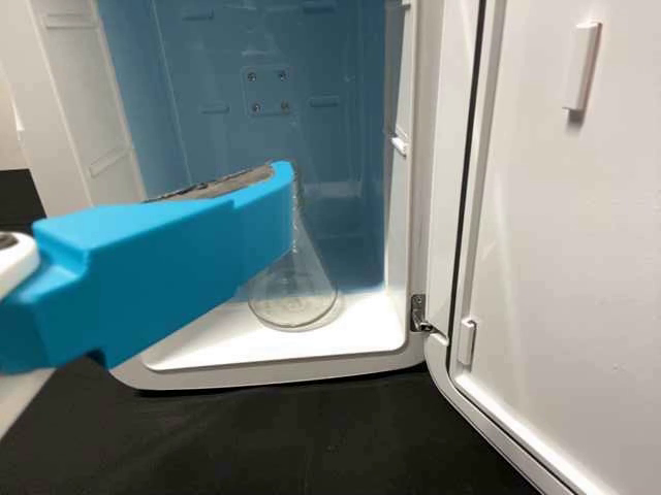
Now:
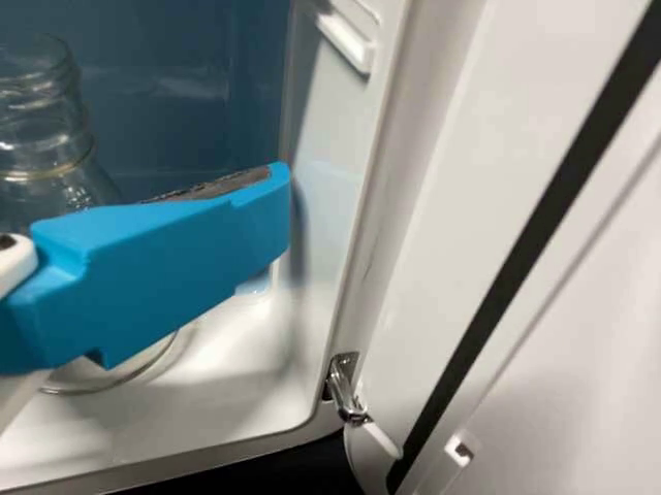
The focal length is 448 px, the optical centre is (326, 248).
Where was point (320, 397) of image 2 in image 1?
[409, 328]
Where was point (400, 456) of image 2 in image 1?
[448, 342]
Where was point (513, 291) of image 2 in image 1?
[464, 224]
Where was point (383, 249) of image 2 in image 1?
[424, 228]
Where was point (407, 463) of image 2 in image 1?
[450, 343]
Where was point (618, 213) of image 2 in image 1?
[484, 185]
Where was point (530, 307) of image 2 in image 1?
[469, 229]
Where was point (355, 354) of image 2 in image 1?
[423, 296]
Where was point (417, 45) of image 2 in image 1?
[419, 143]
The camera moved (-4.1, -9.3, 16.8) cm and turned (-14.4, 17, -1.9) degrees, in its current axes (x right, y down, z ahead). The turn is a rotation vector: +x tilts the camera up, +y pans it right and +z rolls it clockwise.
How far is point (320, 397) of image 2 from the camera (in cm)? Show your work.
Match in image 1: (409, 328)
Lens distortion: small
With the camera's turn undone = (409, 328) rotated by (14.4, -17, 1.9) degrees = (273, 214)
Parallax in y = 214 - 397 = -183 px
Pixels from centre = 214 - 248 = -34 px
Depth = (focal length * move down - pixels from centre * move ahead) / parallax = (448 * (-9.3) - (-34) * 16.8) / (-183) = (-4166.4 - (-571.2)) / (-183) = -3595.2 / (-183) = 19.6 cm
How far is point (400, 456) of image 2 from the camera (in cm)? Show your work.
Match in image 1: (448, 342)
Lens distortion: small
With the camera's turn undone = (448, 342) rotated by (14.4, -17, 1.9) degrees = (309, 228)
Parallax in y = 228 - 456 = -228 px
Pixels from centre = 228 - 248 = -20 px
Depth = (focal length * move down - pixels from centre * move ahead) / parallax = (448 * (-9.3) - (-20) * 16.8) / (-228) = (-4166.4 - (-336)) / (-228) = -3830.4 / (-228) = 16.8 cm
